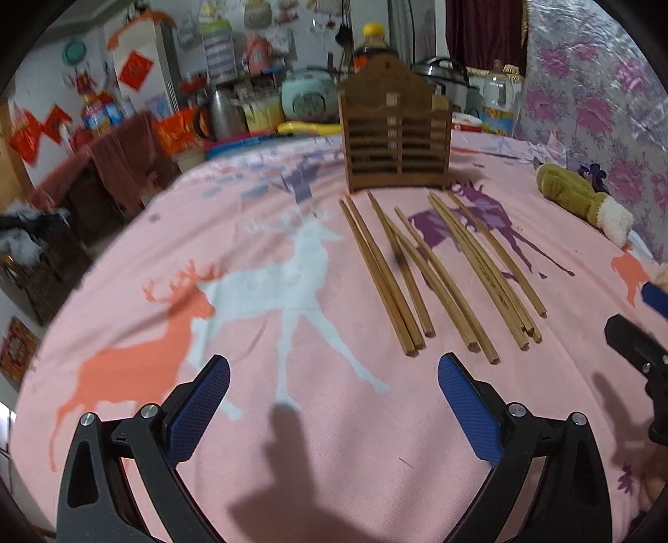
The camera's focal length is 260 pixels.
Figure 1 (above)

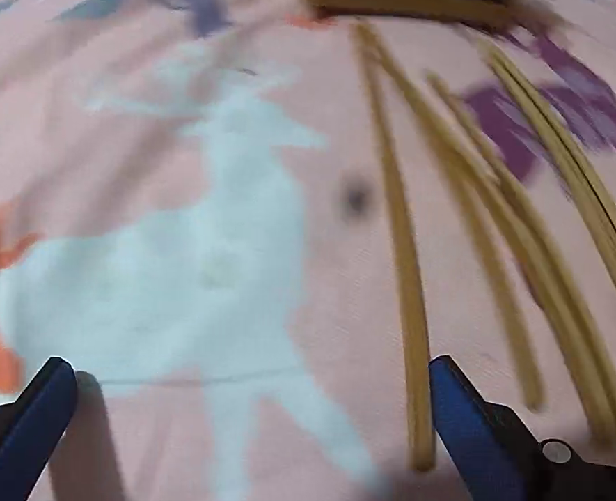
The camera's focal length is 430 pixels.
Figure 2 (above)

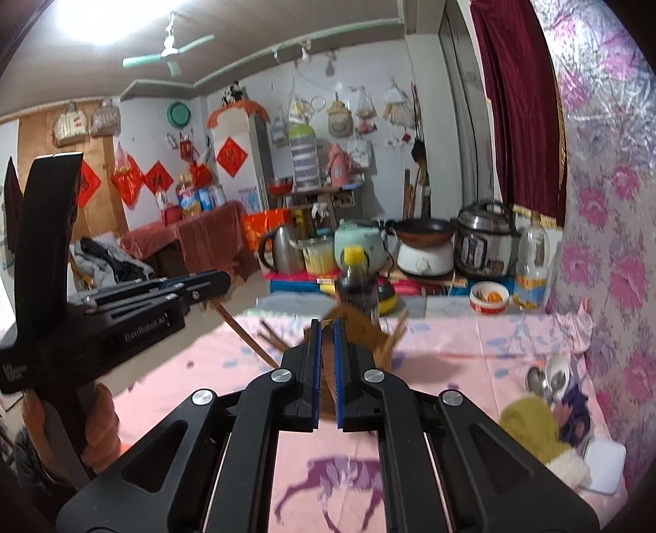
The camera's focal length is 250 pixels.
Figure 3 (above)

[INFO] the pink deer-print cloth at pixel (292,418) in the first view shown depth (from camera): 12.6 centimeters
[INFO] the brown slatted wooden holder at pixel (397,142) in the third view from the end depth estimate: 28.3 centimeters
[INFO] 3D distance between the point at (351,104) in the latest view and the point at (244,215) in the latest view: 149.3 centimeters
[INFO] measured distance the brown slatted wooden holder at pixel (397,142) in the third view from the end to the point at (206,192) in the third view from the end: 33.1 centimeters
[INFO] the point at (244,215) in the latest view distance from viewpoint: 227.6 centimeters
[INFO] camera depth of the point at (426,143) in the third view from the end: 28.6 centimeters
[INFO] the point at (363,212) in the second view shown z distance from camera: 14.7 centimeters
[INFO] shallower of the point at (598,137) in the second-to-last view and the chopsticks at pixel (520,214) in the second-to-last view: the chopsticks at pixel (520,214) in the second-to-last view
